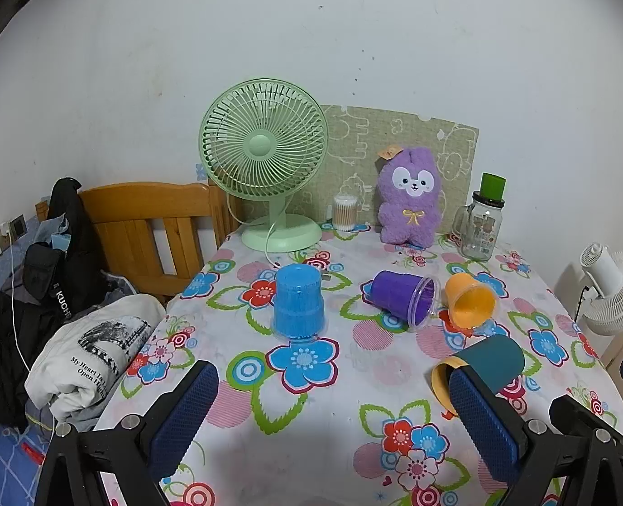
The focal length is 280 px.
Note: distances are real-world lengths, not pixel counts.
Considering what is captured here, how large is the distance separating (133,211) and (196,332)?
21.93 inches

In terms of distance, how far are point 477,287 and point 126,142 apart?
0.91m

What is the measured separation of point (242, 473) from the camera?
18.3cm

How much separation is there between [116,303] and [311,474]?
64.4 centimetres

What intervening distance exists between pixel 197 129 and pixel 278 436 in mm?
677

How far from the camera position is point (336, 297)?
41.8 cm

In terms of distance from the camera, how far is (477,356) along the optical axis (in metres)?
0.23

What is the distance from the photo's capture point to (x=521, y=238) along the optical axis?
0.63 meters

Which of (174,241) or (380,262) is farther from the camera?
(174,241)

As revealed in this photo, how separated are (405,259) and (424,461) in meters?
0.40

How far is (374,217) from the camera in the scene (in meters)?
0.68

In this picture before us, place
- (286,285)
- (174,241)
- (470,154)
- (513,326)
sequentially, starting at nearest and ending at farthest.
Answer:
(286,285), (513,326), (470,154), (174,241)

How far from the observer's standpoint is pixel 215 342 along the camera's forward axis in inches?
13.03

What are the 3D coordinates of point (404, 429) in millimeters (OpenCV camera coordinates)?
(90, 171, 221)

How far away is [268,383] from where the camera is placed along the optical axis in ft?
0.92

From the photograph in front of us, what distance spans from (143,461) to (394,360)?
1.002 ft

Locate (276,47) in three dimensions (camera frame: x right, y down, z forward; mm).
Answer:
(-89, -478, 510)

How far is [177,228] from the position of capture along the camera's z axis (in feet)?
2.33

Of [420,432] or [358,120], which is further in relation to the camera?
[358,120]

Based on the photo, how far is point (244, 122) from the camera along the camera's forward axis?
40.5cm

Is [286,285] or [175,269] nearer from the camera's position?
[286,285]

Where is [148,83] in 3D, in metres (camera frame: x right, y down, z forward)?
(-0.446, -0.472, 0.557)

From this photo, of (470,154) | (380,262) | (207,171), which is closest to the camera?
(207,171)
